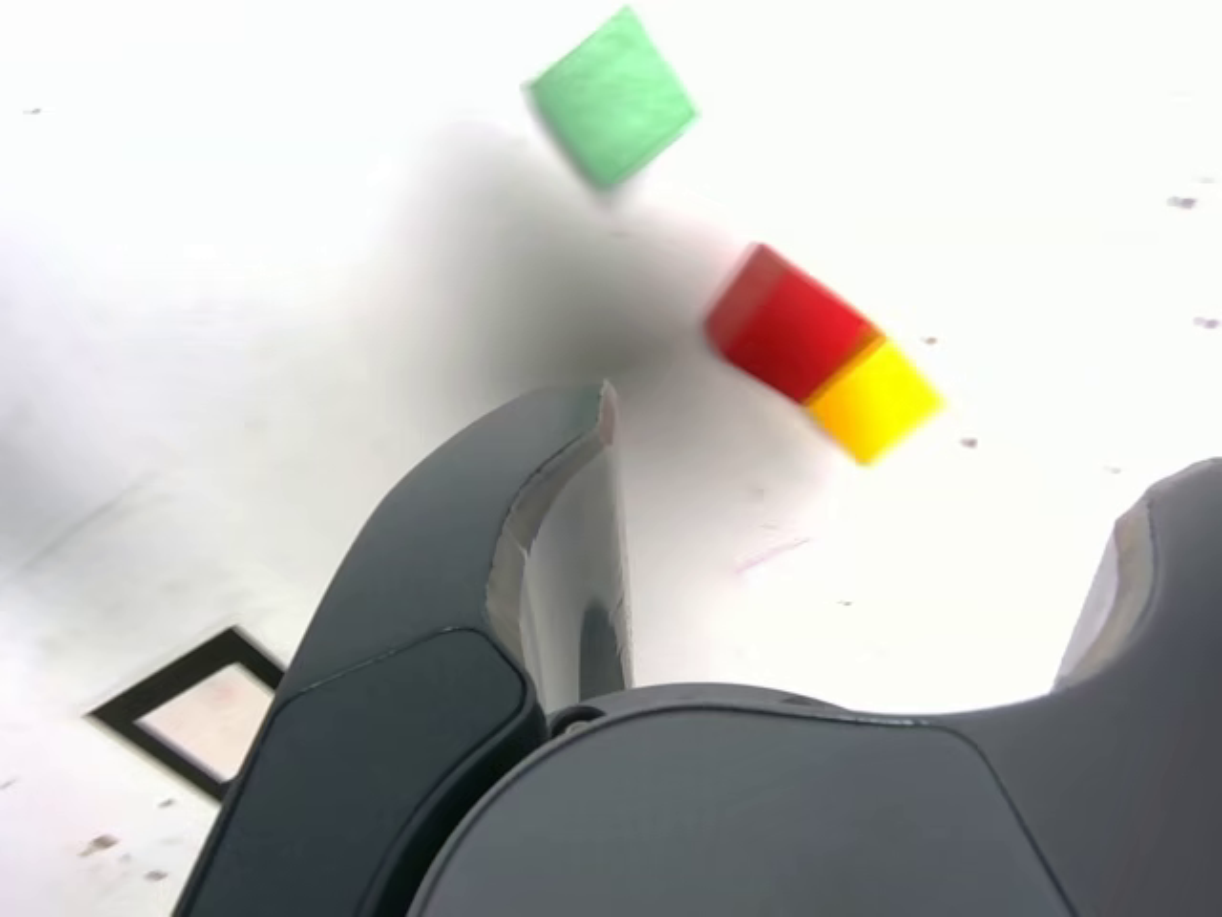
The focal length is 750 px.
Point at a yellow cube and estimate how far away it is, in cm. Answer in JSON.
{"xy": [873, 402], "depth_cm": 28.0}
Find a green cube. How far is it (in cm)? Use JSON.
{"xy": [611, 98], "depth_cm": 22.5}
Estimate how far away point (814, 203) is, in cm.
28.3
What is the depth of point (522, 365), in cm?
30.8
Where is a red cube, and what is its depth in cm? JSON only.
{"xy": [787, 321], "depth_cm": 26.2}
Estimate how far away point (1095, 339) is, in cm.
31.6
